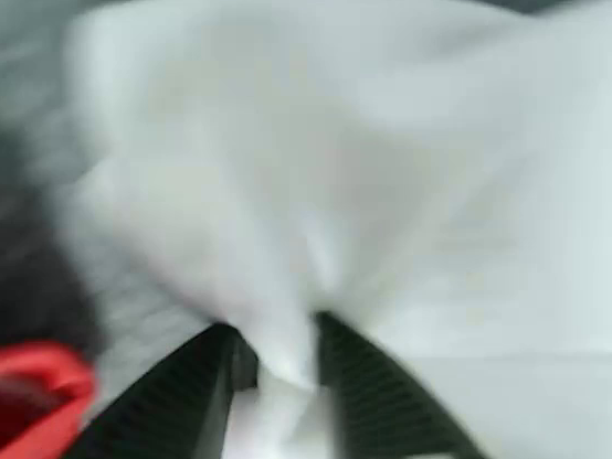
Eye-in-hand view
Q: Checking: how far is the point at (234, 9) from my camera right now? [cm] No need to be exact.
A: The depth is 8 centimetres.
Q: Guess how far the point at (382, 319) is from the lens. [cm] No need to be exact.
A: Around 12 centimetres.
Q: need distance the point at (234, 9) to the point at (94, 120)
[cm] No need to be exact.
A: Just about 3 centimetres.
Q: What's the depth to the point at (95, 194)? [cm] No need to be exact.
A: 9 centimetres, roughly.
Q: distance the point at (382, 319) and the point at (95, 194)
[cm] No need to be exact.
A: The distance is about 7 centimetres.
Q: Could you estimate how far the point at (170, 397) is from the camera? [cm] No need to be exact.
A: Estimated at 10 centimetres.
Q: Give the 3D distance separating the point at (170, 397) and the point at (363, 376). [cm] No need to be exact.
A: About 4 centimetres, straight-line.
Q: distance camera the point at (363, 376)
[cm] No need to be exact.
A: Looks like 10 centimetres.
